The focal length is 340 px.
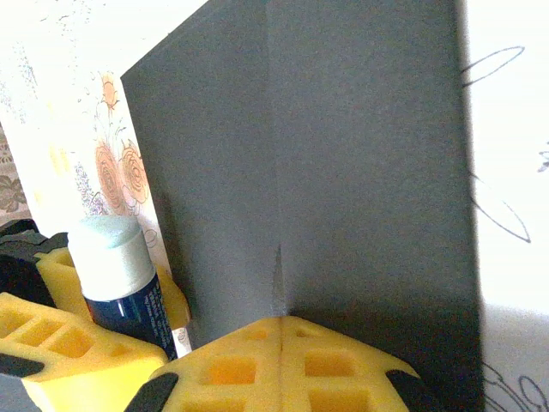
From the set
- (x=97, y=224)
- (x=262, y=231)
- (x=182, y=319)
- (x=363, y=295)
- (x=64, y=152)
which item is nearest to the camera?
(x=363, y=295)

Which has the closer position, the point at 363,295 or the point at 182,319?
the point at 363,295

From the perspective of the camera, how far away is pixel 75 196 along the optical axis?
260mm

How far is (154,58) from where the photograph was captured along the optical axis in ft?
0.359

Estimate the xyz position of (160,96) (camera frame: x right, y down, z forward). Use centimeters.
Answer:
(-3.9, -3.7, 11.3)

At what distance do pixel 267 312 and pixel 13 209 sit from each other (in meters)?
0.706

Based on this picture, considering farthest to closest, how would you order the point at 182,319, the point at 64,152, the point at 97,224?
1. the point at 64,152
2. the point at 182,319
3. the point at 97,224

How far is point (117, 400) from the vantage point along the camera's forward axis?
109 millimetres

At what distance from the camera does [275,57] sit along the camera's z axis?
0.221ft

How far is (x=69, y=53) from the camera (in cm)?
17.7

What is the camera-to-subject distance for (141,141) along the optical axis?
0.136 meters

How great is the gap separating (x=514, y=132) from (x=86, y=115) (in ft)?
0.655

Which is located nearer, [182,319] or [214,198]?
[214,198]

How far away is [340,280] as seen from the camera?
0.234 ft

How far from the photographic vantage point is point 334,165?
0.064m

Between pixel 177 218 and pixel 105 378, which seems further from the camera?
pixel 177 218

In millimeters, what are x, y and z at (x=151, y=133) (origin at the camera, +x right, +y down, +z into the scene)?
(-48, -27, 127)

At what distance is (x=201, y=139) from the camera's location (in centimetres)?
10.0

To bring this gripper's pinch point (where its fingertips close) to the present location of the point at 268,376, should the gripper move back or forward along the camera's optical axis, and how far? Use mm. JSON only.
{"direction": "back", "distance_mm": 31}

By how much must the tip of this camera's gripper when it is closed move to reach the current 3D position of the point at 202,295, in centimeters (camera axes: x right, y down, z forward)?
(-3.0, 0.0, 3.8)

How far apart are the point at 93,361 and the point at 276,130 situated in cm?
9.3

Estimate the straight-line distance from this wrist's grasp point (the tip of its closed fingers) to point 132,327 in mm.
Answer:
57

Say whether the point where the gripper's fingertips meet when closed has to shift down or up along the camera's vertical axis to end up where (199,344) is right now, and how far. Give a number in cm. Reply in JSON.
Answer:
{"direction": "down", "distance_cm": 2.6}

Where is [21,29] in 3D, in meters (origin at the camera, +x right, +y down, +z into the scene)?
(-0.188, -0.130, 0.244)

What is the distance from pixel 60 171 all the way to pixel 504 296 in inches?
12.56

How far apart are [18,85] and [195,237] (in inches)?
12.74

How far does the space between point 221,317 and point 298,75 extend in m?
0.093
